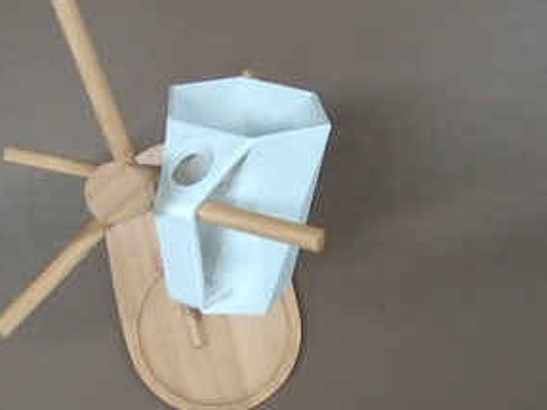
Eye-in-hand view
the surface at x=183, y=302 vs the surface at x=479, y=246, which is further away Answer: the surface at x=479, y=246
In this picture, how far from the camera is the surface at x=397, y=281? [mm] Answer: around 593 mm
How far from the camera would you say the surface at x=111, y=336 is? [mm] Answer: around 587 mm
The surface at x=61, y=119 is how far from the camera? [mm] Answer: around 577 mm
